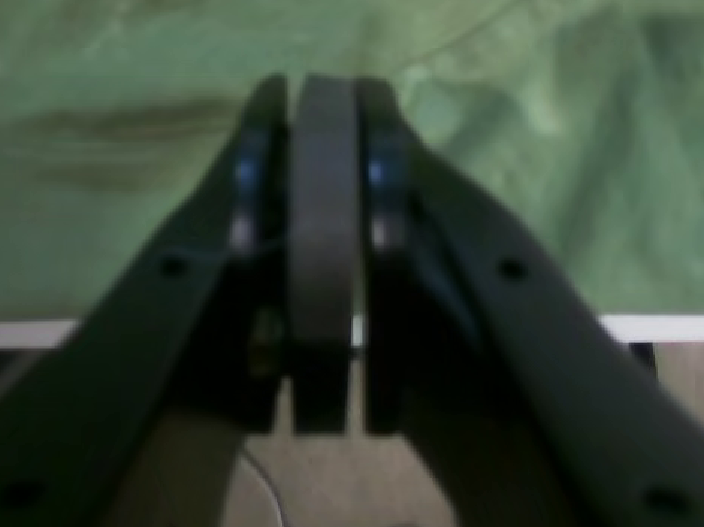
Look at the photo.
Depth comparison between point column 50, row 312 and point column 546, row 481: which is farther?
Point column 50, row 312.
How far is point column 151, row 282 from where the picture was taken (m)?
0.081 metres.
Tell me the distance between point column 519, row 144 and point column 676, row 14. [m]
0.040 metres.
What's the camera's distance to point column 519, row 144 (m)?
0.175 metres.
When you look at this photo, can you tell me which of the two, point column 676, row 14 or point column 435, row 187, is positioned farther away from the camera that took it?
Point column 676, row 14.
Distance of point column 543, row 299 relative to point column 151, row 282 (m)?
0.038 metres.
